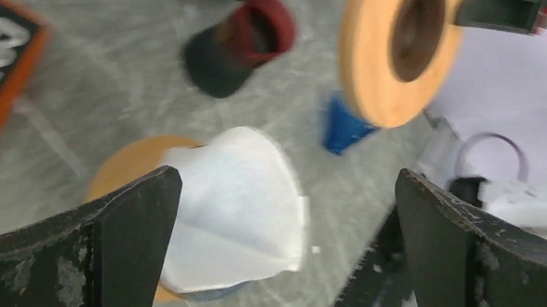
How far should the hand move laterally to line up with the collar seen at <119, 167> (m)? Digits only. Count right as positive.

-0.122

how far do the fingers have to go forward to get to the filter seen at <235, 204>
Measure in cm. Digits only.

3.0

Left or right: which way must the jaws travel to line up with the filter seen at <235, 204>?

left

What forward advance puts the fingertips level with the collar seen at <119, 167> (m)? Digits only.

0.072

